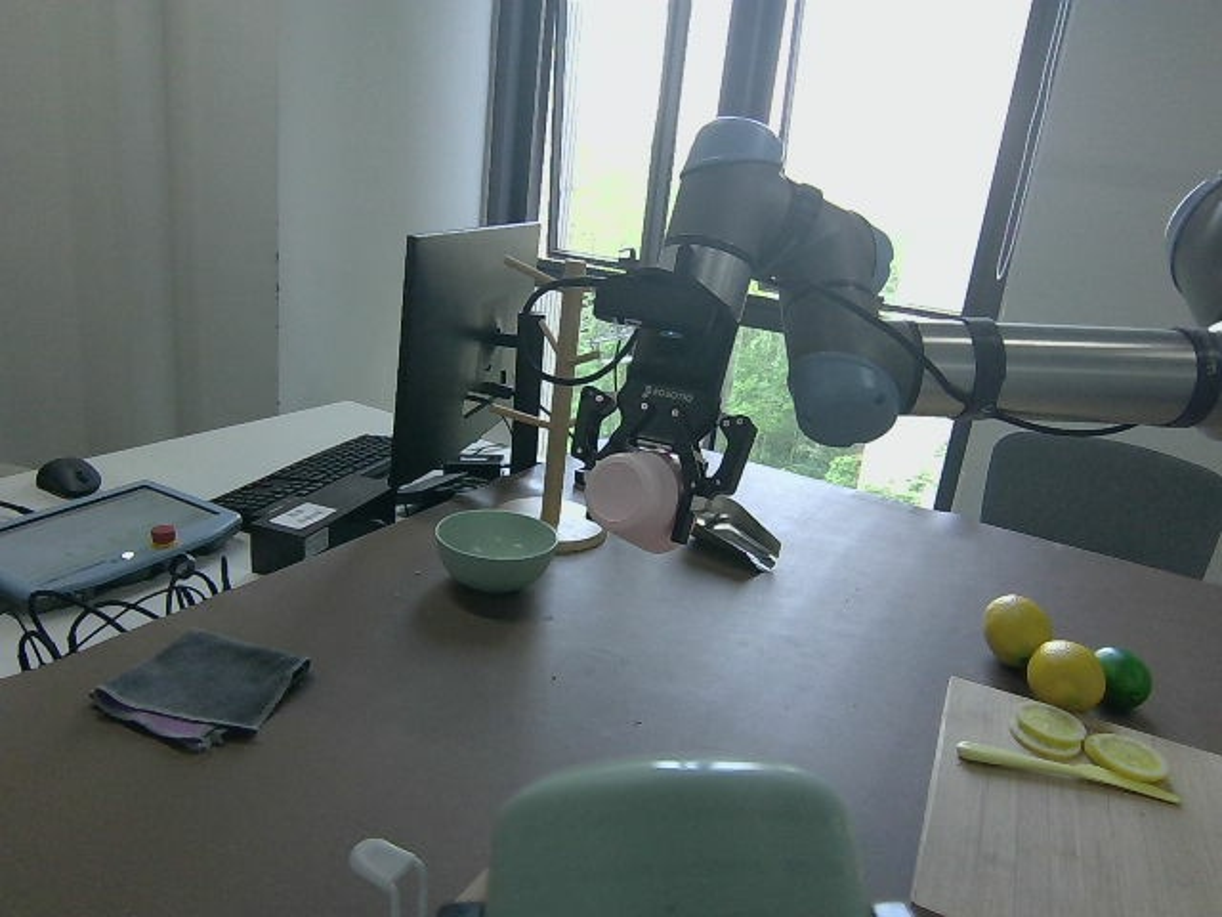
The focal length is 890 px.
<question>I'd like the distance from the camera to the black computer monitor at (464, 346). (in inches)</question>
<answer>49.2</answer>
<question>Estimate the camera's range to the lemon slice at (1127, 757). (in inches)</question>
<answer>29.4</answer>
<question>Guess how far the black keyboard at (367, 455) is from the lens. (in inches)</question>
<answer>61.2</answer>
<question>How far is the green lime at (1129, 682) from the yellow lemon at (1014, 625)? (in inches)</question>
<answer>4.4</answer>
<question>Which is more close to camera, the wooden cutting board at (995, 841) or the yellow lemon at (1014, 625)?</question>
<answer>wooden cutting board</answer>
